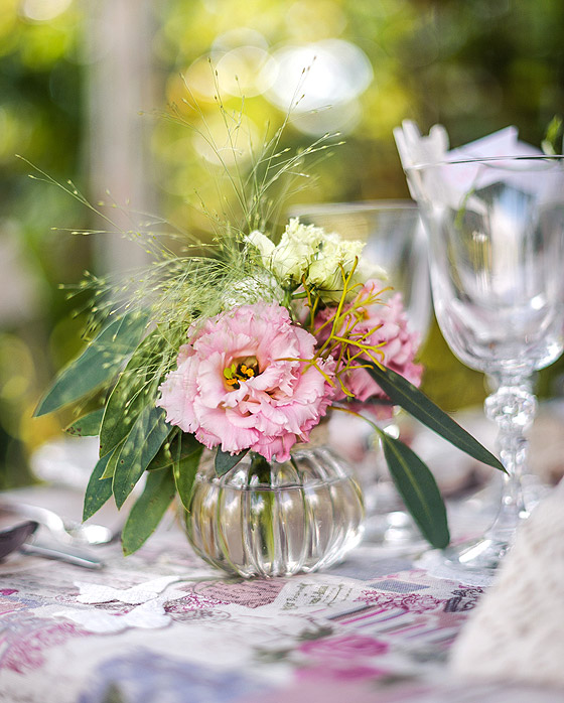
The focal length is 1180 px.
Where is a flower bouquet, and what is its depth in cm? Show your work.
Location: (245, 363)
Edge pixels: (39, 411), (402, 318)
Apparent span = sqrt((402 - 39)**2 + (411 - 318)**2) = 375 px
True span ~ 16.5 cm
Distance = focal length * true span / apparent span = 1180 * 16.5 / 375 = 51.9 cm
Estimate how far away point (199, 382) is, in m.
0.496
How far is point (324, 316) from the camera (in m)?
0.535
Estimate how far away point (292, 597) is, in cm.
50.5
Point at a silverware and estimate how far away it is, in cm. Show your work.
Location: (61, 553)
Edge pixels: (22, 544), (103, 563)
Apparent span = sqrt((103 - 22)**2 + (563 - 544)**2) = 83 px
True span ~ 4.0 cm
Distance = focal length * true span / apparent span = 1180 * 4.0 / 83 = 56.9 cm
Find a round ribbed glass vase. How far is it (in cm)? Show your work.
Location: (276, 515)
Edge pixels: (185, 527), (361, 503)
Apparent span = sqrt((361 - 185)**2 + (527 - 503)**2) = 178 px
True span ~ 7.9 cm
Distance = focal length * true span / apparent span = 1180 * 7.9 / 178 = 52.4 cm
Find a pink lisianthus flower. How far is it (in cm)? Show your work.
Location: (248, 382)
Edge pixels: (161, 392), (332, 374)
Apparent span = sqrt((332 - 161)**2 + (392 - 374)**2) = 172 px
True span ~ 7.3 cm
Distance = focal length * true span / apparent span = 1180 * 7.3 / 172 = 50.1 cm
